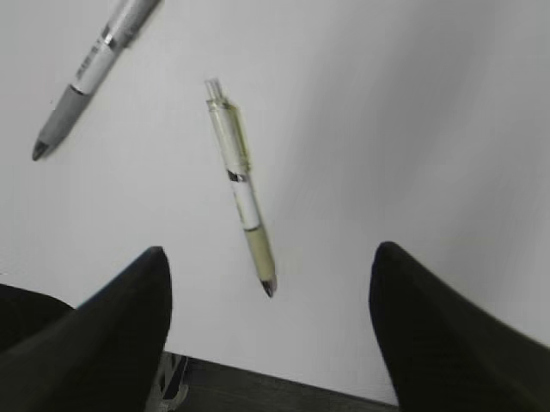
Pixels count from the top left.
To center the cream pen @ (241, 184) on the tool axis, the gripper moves 1.7 cm left and 3.1 cm down.
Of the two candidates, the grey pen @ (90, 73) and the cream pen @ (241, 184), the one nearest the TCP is the cream pen.
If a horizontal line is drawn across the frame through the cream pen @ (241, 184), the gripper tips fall below it.
